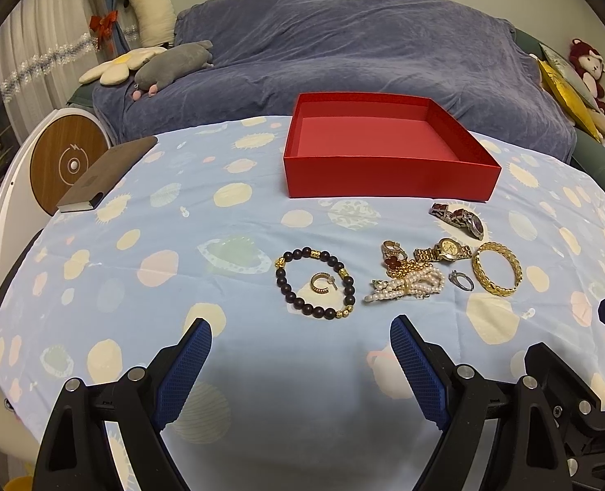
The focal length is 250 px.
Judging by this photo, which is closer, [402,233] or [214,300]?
[214,300]

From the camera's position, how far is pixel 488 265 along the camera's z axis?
189mm

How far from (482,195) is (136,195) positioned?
0.453m

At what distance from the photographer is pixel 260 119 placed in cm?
43.1

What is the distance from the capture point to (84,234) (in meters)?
0.265

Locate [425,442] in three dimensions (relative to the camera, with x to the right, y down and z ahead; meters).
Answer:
(0.076, 0.120, 0.108)

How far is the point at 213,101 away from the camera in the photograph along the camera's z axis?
78.6 centimetres

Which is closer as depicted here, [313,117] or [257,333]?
[257,333]

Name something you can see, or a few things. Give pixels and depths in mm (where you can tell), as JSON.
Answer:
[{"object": "pearl bracelet", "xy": [407, 286]}, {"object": "empty red box", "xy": [387, 179], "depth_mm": 240}, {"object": "brown notebook", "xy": [108, 175], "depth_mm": 338}, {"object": "silver ring", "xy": [462, 280]}, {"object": "gold bangle", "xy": [496, 268]}, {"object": "dark bead bracelet", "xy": [286, 288]}]

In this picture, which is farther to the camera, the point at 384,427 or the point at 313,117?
the point at 313,117

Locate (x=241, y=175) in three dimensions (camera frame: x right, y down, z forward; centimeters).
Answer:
(-7.6, -8.8, 30.3)

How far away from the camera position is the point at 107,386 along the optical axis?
60mm

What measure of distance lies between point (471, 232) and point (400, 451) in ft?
0.690

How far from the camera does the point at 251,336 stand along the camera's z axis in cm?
16.8

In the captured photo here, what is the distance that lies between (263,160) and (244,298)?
0.204m

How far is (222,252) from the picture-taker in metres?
0.221

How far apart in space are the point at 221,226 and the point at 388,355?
7.47 inches

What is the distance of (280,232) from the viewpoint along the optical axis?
23.2 cm
